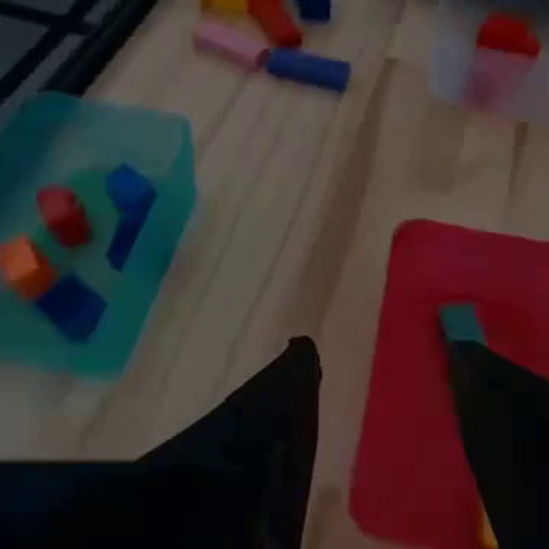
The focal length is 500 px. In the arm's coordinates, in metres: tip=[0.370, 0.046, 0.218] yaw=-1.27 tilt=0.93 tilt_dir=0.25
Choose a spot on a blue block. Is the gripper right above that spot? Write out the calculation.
Blue block: at (72, 305)
Where the gripper would land: (339, 512)
Error right in the image: about -0.176 m
Error up in the image: about 0.117 m
Image right, in the arm's axes = (cos(yaw), sin(yaw)) = (cos(-1.27), sin(-1.27)) = (0.296, -0.955)
Image up, in the arm's axes = (-sin(yaw), cos(yaw)) = (0.955, 0.296)
Move = error right * image right + error up * image up = -0.176 * (0.296, -0.955) + 0.117 * (0.955, 0.296) = (0.060, 0.203) m
Goal = tip + move = (0.370, 0.046) + (0.060, 0.203) = (0.430, 0.249) m
Length of the move = sqrt(0.060^2 + 0.203^2) = 0.212 m
Lined up (within 0.02 m)? 0.212 >= 0.02, so no
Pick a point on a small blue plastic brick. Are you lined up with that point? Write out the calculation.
Small blue plastic brick: at (296, 66)
Where the gripper would land: (339, 512)
Error right in the image: about -0.044 m
Error up in the image: about 0.372 m
Image right, in the arm's axes = (cos(yaw), sin(yaw)) = (cos(-1.27), sin(-1.27)) = (0.296, -0.955)
Image up, in the arm's axes = (-sin(yaw), cos(yaw)) = (0.955, 0.296)
Move = error right * image right + error up * image up = -0.044 * (0.296, -0.955) + 0.372 * (0.955, 0.296) = (0.342, 0.152) m
Goal = tip + move = (0.370, 0.046) + (0.342, 0.152) = (0.712, 0.198) m
Length of the move = sqrt(0.342^2 + 0.152^2) = 0.374 m
Lined up (within 0.02 m)? 0.374 >= 0.02, so no
